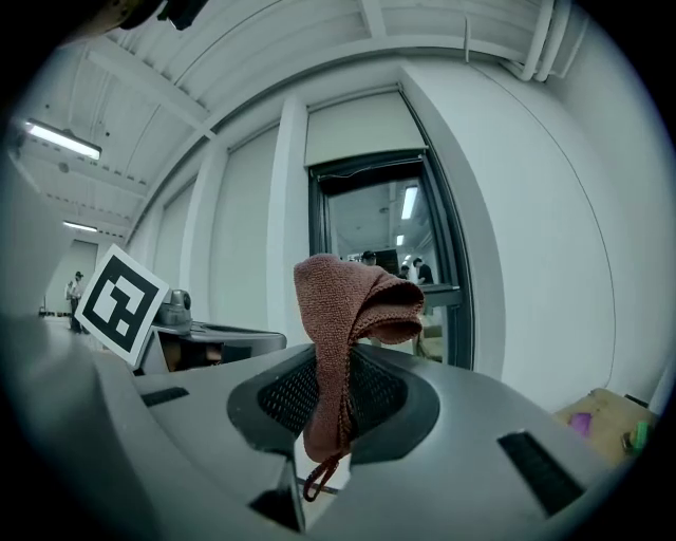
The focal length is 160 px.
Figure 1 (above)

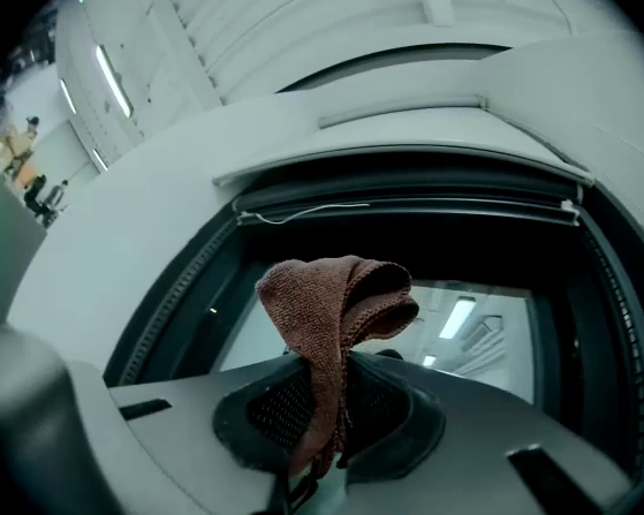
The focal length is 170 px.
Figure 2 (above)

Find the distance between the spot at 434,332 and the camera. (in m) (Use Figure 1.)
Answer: 1.48 metres
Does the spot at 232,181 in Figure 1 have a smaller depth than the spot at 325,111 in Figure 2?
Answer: No
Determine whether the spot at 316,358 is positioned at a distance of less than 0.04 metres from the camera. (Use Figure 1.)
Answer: No
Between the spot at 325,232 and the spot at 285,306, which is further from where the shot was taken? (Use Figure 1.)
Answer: The spot at 325,232
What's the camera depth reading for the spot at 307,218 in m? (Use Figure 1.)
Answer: 0.86 metres
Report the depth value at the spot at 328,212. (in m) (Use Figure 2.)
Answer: 0.28 metres
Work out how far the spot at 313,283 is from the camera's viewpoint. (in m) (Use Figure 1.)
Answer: 0.09 metres
